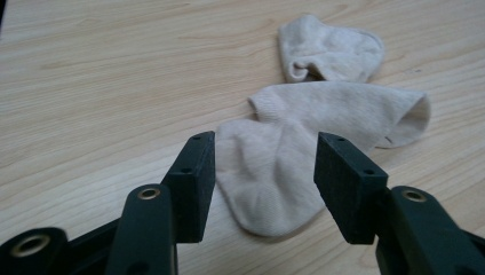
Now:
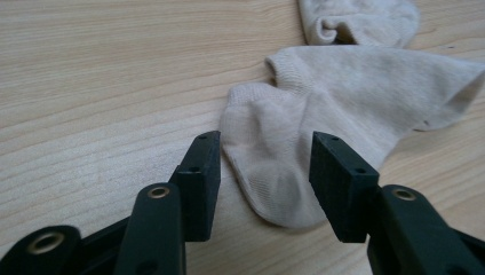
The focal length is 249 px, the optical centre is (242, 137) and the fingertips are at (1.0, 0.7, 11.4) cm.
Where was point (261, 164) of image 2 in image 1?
[245, 185]
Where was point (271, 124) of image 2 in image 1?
[252, 152]
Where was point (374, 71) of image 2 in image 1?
[336, 102]
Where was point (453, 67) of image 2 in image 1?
[396, 96]
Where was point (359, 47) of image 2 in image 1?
[324, 83]
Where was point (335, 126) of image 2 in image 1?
[305, 151]
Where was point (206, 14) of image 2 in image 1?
[202, 62]
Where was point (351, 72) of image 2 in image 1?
[318, 104]
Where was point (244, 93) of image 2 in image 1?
[229, 129]
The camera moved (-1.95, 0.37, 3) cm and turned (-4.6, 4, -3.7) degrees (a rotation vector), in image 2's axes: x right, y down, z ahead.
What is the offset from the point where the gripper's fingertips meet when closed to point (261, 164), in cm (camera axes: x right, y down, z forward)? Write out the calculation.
Same point in image 1: (245, 185)
Lens distortion: small
With the camera's turn undone = (245, 185) rotated by (4.6, -4, 3.7) degrees = (225, 164)
Disparity in x = 225 − 261 = -36 px
Pixels from centre = 225 − 242 = -17 px
Depth = (focal length × move right − pixels from centre × move ahead) / disparity = (249 × (-1.95) − (-17) × 3) / (-36) = (-485.55 − (-51)) / (-36) = -434.55 / (-36) = 12.1 cm
Right of the camera = (x − centre x) × depth / focal length = (261 − 242) × 12.1 / 249 = 0.9 cm
Down from the camera = (y − centre y) × depth / focal length = (164 − 137) × 12.1 / 249 = 1.3 cm
Offset = (right, down, depth) − fingertips = (0.9, 1.3, 12.1) − (1.0, 0.7, 11.4) = (-0.1, 0.6, 0.7) cm
Would closing now pinch that exact spot? maybe
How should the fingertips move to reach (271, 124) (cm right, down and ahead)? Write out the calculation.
Same point in image 1: (252, 152)
Lens distortion: small
With the camera's turn undone = (252, 152) rotated by (4.6, -4, 3.7) degrees = (234, 132)
Disparity in x = 234 − 271 = -37 px
Pixels from centre = 234 − 242 = -8 px
Depth = (focal length × move right − pixels from centre × move ahead) / disparity = (249 × (-1.95) − (-8) × 3) / (-37) = (-485.55 − (-24)) / (-37) = -461.55 / (-37) = 12.5 cm
Right of the camera = (x − centre x) × depth / focal length = (271 − 242) × 12.5 / 249 = 1.5 cm
Down from the camera = (y − centre y) × depth / focal length = (124 − 137) × 12.5 / 249 = -0.7 cm
Offset = (right, down, depth) − fingertips = (1.5, -0.7, 12.5) − (1.0, 0.7, 11.4) = (0.5, -1.4, 1.1) cm
Would closing now pinch that exact spot? no
